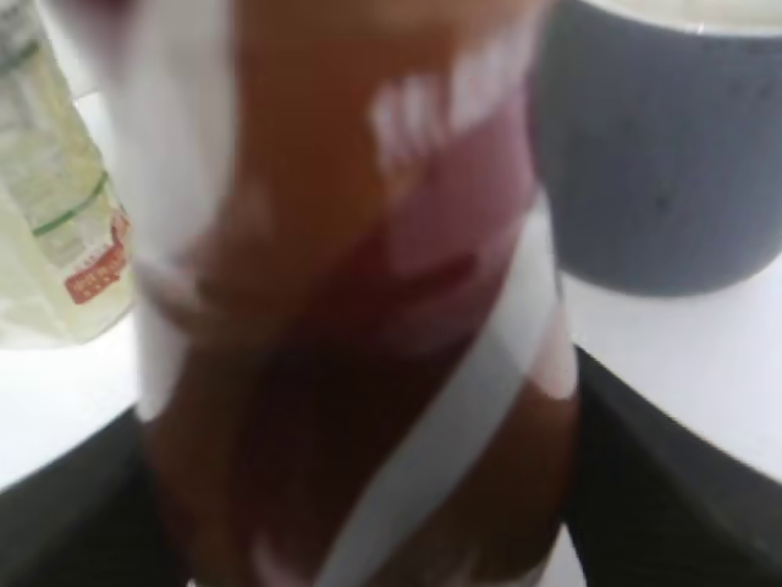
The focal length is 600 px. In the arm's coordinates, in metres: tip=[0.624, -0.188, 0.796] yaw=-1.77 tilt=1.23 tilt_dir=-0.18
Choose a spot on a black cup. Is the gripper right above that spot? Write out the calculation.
Black cup: pixel (657, 125)
Spot straight below the gripper: (393, 473)
Error right in the picture ≈ 0.065 m
Error up in the picture ≈ 0.054 m
Picture right, in the arm's axes = (cos(yaw), sin(yaw)) = (cos(-1.77), sin(-1.77)) = (-0.198, -0.980)
Picture up, in the arm's axes = (-sin(yaw), cos(yaw)) = (0.980, -0.198)
Move = error right × picture right + error up × picture up = 0.065 × (-0.198, -0.980) + 0.054 × (0.980, -0.198) = (0.040, -0.074) m
Target = tip + move = (0.624, -0.188) + (0.040, -0.074) = (0.664, -0.262) m
Distance to move = √(0.040² + (-0.074)²) = 0.084 m
Lined up (within 0.02 m)? 0.084 ≥ 0.02, so no
